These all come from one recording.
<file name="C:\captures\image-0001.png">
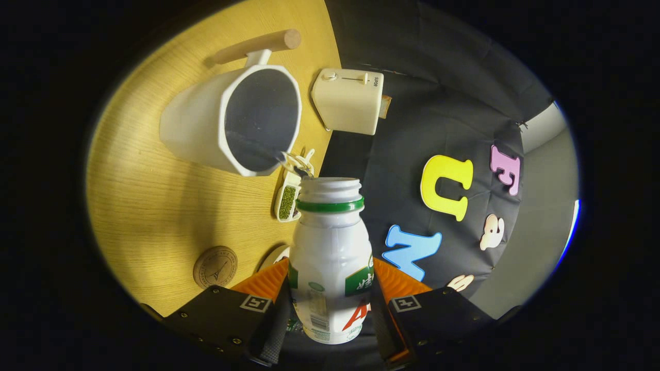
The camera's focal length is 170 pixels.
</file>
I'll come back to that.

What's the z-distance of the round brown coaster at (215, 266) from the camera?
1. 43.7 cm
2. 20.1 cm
2
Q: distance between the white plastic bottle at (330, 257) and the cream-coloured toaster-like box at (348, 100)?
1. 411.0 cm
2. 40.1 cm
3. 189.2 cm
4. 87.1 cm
2
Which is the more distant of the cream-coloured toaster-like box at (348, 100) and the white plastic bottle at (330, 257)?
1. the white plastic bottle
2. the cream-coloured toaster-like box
2
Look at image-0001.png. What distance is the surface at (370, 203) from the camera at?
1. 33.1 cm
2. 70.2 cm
2
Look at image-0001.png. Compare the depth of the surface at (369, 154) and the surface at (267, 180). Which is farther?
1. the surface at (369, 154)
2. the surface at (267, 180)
1
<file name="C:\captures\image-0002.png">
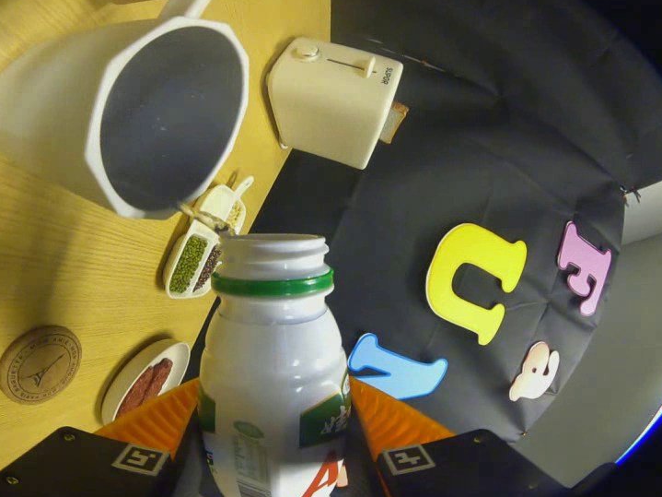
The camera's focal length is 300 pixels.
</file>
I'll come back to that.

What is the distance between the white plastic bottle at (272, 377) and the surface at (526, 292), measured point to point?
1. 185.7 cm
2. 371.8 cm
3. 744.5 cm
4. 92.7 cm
4
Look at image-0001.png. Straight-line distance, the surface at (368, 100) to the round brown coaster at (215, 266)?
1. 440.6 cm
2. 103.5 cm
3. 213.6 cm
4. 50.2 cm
4
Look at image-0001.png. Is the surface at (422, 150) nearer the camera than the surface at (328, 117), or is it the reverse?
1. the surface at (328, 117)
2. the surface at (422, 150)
1
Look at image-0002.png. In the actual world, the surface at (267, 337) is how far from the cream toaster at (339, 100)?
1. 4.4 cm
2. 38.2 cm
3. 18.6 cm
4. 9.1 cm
2
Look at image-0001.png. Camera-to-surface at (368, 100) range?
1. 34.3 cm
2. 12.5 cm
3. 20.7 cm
1
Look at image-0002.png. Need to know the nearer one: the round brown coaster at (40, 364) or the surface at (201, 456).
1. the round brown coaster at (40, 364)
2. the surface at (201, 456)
2
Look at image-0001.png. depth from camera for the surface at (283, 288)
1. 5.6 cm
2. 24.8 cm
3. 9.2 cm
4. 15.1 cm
3
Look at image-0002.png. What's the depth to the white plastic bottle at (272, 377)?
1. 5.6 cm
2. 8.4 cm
2
